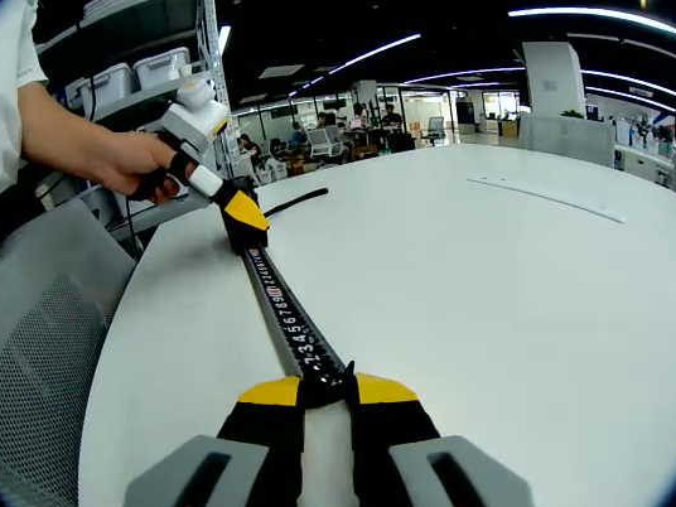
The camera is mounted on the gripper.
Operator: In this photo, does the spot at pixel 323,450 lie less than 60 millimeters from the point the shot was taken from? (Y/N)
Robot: N
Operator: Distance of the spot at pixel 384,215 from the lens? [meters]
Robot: Estimated at 0.337 meters.
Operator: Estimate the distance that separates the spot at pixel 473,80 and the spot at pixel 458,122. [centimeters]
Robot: My estimate is 127.0 centimeters.
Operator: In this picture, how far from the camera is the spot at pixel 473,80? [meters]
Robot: Somewhere near 4.715 meters.
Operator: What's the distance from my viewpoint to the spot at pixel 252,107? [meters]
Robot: I'd estimate 5.244 meters.
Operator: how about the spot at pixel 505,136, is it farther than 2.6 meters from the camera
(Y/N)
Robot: Y
